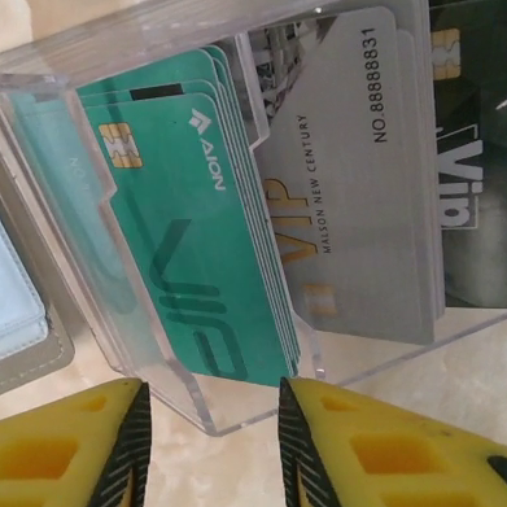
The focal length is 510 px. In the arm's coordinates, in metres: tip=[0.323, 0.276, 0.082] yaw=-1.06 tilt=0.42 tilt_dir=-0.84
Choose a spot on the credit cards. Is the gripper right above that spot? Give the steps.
Credit cards: at (187, 232)
Where the gripper would land: (150, 300)
Error right in the picture ≈ 0.007 m
Error up in the picture ≈ 0.021 m
Picture right, in the arm's axes = (cos(yaw), sin(yaw)) = (cos(-1.06), sin(-1.06)) = (0.489, -0.872)
Picture up, in the arm's axes = (-sin(yaw), cos(yaw)) = (0.872, 0.489)
Move = error right · picture right + error up · picture up = 0.007 · (0.489, -0.872) + 0.021 · (0.872, 0.489) = (0.022, 0.004) m
Goal = tip + move = (0.323, 0.276) + (0.022, 0.004) = (0.345, 0.280) m
Distance to move = √(0.022² + 0.004²) = 0.022 m
Lined up (within 0.02 m)? 0.022 ≥ 0.02, so no
